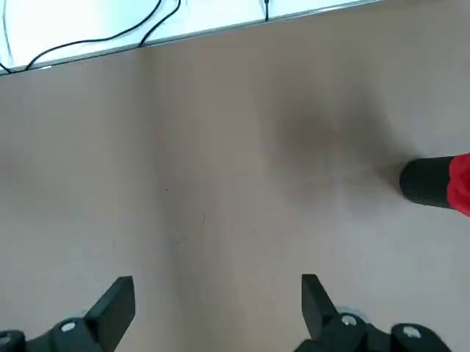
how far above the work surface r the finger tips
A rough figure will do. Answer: 43 cm
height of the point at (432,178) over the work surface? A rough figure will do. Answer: 12 cm
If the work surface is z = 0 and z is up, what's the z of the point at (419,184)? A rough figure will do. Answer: 8 cm
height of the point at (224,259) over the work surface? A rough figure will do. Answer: 0 cm
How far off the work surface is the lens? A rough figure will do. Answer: 59 cm
